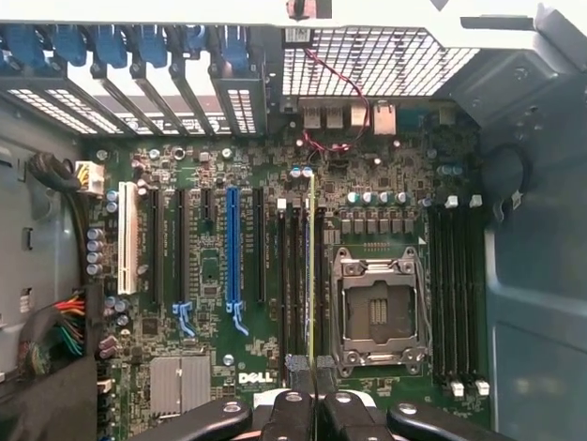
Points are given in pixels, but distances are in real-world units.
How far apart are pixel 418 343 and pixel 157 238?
227 millimetres

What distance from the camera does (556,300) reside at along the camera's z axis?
0.768ft

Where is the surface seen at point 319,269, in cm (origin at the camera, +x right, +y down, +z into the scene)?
(2.1, 4.0, 30.0)

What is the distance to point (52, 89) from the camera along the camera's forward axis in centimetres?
20.6

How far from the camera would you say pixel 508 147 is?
0.898 feet

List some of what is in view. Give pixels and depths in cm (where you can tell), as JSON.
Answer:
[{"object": "CPU socket", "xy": [379, 312], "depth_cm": 30.0}, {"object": "ram", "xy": [311, 266]}]

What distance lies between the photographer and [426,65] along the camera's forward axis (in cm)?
22.8

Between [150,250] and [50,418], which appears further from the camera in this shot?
[150,250]

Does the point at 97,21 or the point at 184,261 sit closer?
the point at 97,21

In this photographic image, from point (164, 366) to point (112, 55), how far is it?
0.720 ft

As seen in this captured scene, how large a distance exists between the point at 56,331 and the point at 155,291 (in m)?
0.070

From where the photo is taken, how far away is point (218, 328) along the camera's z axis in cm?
29.6

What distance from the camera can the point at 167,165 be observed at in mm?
302

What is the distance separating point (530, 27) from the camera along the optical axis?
0.182 metres

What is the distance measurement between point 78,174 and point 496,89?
0.948 ft

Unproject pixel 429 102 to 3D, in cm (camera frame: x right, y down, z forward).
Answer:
(10.6, -9.1, 28.6)

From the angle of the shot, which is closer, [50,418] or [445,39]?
[445,39]

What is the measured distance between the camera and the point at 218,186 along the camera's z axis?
30.3 centimetres
